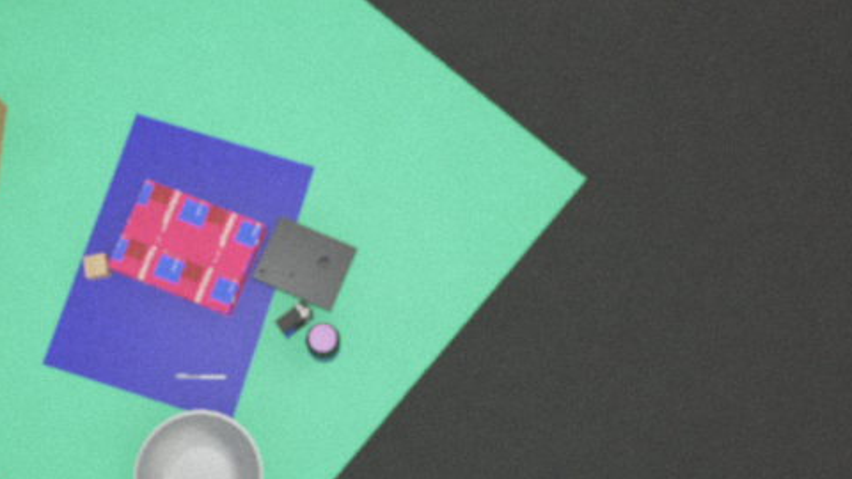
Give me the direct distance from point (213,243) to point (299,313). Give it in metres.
0.152

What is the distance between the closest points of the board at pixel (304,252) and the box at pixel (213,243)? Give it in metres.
0.008

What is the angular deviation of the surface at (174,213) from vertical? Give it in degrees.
90

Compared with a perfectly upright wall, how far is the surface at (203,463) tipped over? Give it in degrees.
90

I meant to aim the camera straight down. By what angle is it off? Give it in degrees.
12

